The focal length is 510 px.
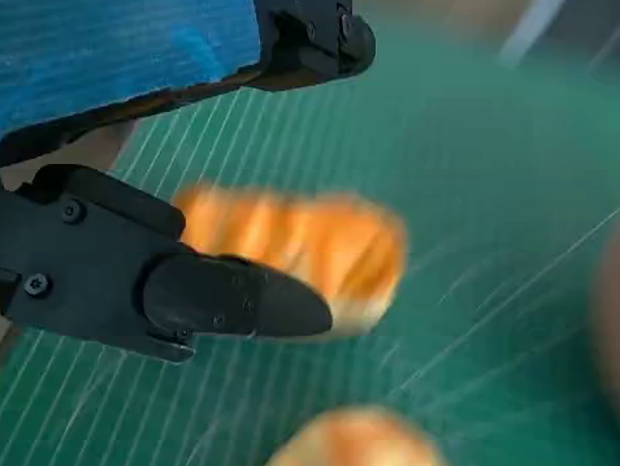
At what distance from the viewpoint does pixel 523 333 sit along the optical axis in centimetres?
27.8

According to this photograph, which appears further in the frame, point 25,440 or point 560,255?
point 560,255

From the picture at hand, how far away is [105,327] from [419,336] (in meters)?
0.202

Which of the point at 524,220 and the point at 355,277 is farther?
the point at 524,220

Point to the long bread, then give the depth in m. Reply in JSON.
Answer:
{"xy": [300, 251], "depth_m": 0.220}

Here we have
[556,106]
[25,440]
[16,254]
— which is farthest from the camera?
[556,106]

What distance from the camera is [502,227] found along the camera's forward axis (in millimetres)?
314

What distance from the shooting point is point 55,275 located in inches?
3.15

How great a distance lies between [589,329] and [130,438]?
0.241m

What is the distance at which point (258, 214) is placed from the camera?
0.762 feet

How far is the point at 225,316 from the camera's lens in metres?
0.104

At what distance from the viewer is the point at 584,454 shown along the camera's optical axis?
0.821 feet

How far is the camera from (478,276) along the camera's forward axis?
29.1 centimetres

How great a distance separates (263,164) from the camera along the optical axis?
0.996 ft

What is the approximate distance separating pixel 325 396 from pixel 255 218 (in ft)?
0.290

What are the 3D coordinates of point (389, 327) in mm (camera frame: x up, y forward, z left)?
(-48, 264, -40)

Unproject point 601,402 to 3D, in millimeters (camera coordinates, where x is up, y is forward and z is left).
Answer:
(-84, 266, -144)

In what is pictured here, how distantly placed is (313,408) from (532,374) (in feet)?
0.375
